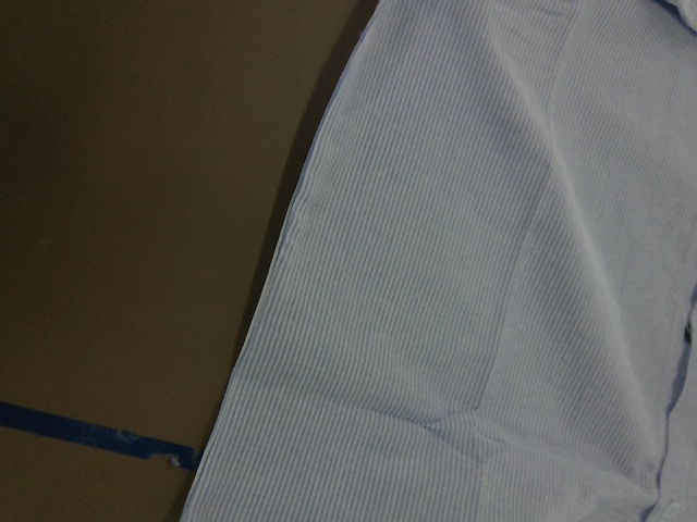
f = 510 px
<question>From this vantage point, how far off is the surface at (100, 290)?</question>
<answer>I'd say 23.1 cm.</answer>
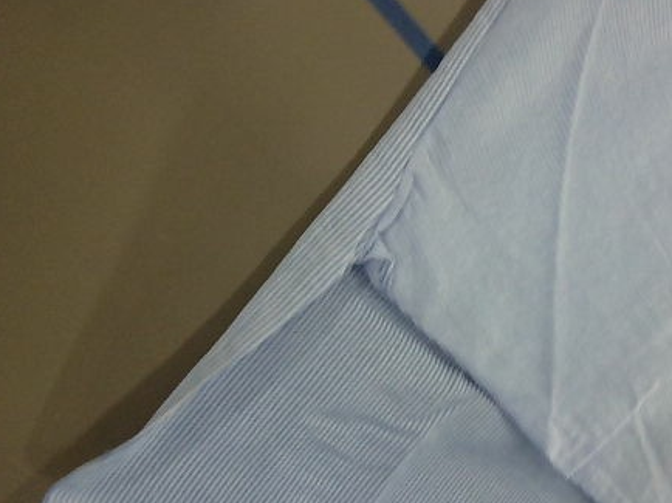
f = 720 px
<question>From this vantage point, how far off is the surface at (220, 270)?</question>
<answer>I'd say 30.5 cm.</answer>
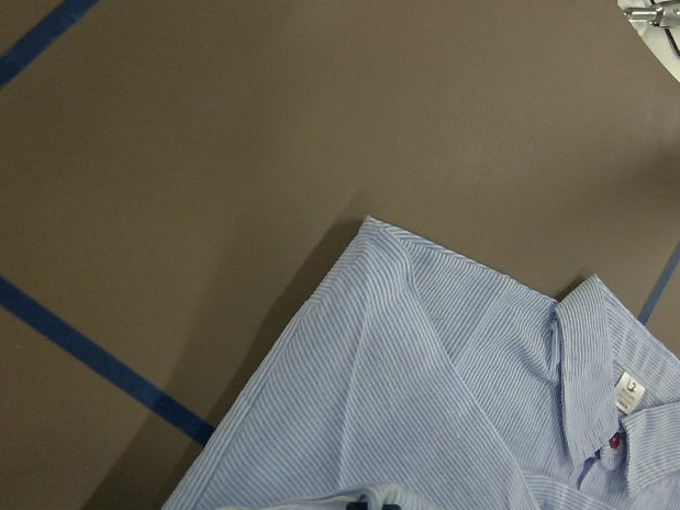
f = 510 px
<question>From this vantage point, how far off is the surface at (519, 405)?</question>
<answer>I'd say 32.8 cm.</answer>
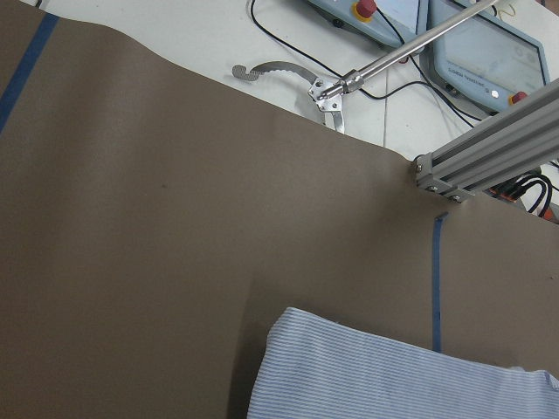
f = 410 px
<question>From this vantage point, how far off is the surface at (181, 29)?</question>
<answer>I'd say 50.2 cm.</answer>
